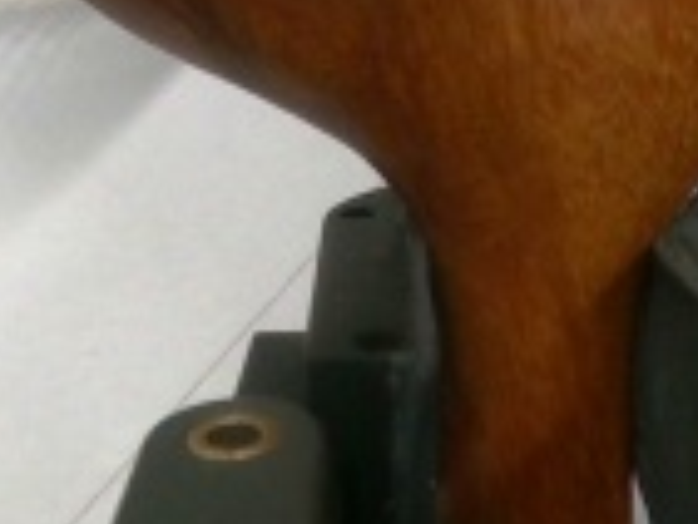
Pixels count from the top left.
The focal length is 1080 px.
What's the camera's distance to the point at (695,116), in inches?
~3.3in.
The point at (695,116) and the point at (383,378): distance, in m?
~0.033m.
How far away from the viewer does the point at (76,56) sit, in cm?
~26.2cm.
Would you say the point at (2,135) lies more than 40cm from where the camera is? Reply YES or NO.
NO.
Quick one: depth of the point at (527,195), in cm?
~8.5cm.
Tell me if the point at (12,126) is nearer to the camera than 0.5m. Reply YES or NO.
YES.
